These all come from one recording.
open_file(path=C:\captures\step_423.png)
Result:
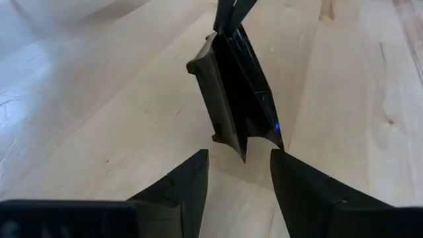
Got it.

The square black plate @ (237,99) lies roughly 30 millimetres from the fingertips.
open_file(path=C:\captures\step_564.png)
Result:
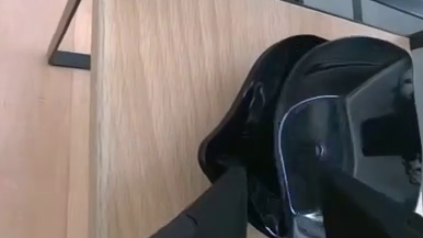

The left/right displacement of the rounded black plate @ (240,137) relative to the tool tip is 12 millimetres to the left.
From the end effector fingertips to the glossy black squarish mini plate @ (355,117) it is 43 millimetres.
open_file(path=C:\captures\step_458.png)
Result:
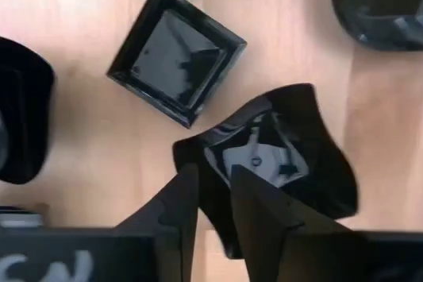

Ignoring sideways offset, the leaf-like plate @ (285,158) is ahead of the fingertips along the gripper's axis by 31 millimetres.
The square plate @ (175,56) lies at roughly 165 millimetres from the camera.
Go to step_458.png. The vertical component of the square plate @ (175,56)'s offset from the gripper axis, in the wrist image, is 47 millimetres up.
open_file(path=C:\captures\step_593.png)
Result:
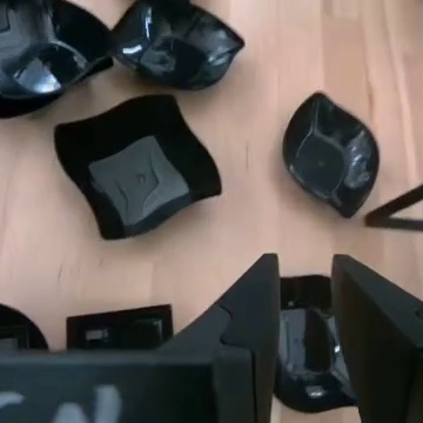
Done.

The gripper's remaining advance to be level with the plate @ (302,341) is 122 millimetres.
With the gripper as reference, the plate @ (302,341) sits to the right.
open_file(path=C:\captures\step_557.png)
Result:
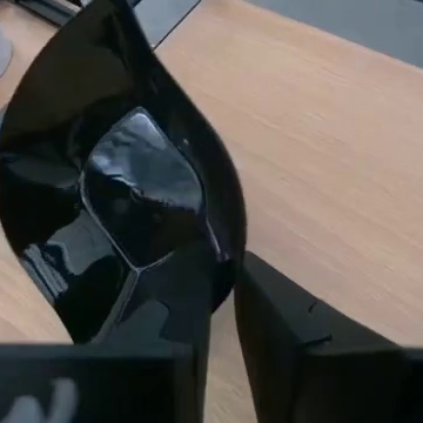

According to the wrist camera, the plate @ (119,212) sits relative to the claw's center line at 14 millimetres up.
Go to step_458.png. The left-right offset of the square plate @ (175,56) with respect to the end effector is 19 millimetres to the left.
